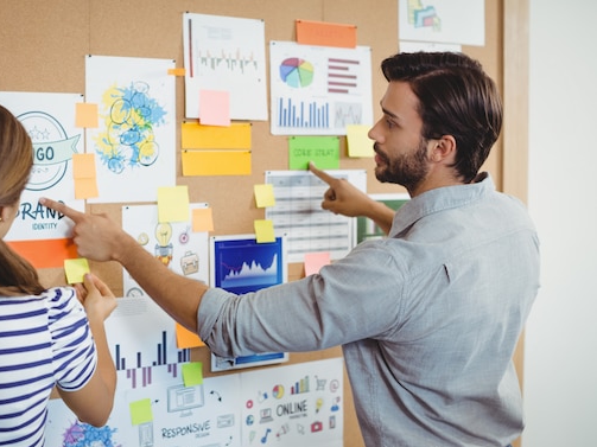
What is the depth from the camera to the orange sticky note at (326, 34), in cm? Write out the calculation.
Edge pixels: (295, 31), (357, 37)
Real size across the line of sight ≈ 17.5 cm
Size in the image = √((357 - 295)² + (37 - 31)²) = 62 px
Focal length ≈ 610 px
Distance = focal length × real size / size in the image = 610 × 17.5 / 62 = 172.2 cm
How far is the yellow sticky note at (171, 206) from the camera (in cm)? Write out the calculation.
Edge pixels: (174, 185), (174, 223)
Real size across the line of sight ≈ 9.6 cm
Size in the image = 223 - 185 = 38 px
Distance = focal length × real size / size in the image = 610 × 9.6 / 38 = 154.1 cm
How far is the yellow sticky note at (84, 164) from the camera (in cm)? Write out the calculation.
Edge pixels: (84, 153), (84, 178)
Real size across the line of sight ≈ 6.1 cm
Size in the image = 178 - 153 = 25 px
Distance = focal length × real size / size in the image = 610 × 6.1 / 25 = 148.8 cm
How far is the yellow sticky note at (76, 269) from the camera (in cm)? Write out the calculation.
Edge pixels: (76, 258), (76, 284)
Real size across the line of sight ≈ 6.3 cm
Size in the image = 284 - 258 = 26 px
Distance = focal length × real size / size in the image = 610 × 6.3 / 26 = 147.8 cm
